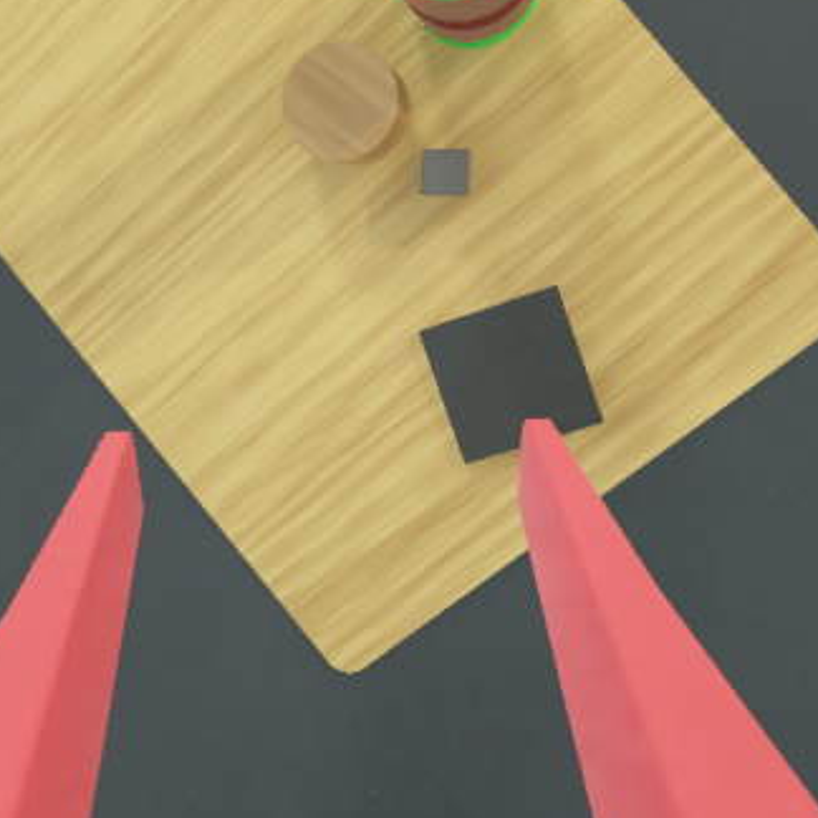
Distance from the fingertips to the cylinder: 27.9cm.
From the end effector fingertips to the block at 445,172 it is 28.7cm.
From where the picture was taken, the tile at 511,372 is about 44.5cm away.
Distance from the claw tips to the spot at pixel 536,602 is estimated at 32.9cm.
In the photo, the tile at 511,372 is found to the right of the gripper.
